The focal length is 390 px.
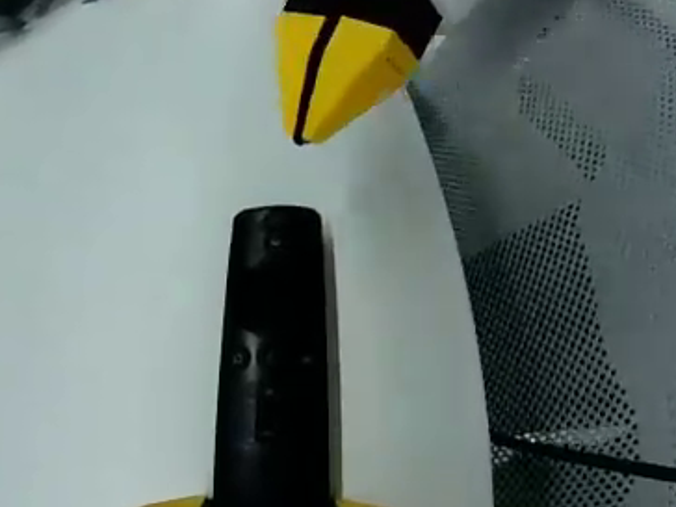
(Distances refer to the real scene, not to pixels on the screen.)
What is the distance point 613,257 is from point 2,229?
31.8 centimetres

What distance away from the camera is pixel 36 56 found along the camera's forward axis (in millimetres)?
278

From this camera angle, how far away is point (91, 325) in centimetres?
13.9

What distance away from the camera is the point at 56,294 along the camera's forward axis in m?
0.144

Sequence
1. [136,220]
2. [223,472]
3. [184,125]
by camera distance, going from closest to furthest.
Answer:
[223,472] → [136,220] → [184,125]

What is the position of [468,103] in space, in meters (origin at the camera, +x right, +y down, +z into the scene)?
(0.085, -0.096, 0.228)

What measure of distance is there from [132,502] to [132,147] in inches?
7.27

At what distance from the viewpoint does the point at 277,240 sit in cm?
14.1

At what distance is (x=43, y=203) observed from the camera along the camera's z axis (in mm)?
172

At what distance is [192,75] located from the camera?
0.804ft

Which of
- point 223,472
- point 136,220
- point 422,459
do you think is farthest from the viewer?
point 136,220

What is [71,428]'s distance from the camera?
0.114 meters

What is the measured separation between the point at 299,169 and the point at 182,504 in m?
0.160

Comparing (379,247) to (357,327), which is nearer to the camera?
(357,327)

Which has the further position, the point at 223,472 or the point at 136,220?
the point at 136,220

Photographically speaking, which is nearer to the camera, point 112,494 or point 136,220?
point 112,494

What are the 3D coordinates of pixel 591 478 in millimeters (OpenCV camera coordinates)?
(115, 89, 123)

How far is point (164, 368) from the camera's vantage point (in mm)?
134

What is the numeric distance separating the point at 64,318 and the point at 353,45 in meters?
0.157

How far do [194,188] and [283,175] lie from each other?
0.148 feet

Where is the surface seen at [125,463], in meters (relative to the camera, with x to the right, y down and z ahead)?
(-0.075, 0.075, 0.111)

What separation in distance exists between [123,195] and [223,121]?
0.074 metres

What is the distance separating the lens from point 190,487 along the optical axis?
0.111m
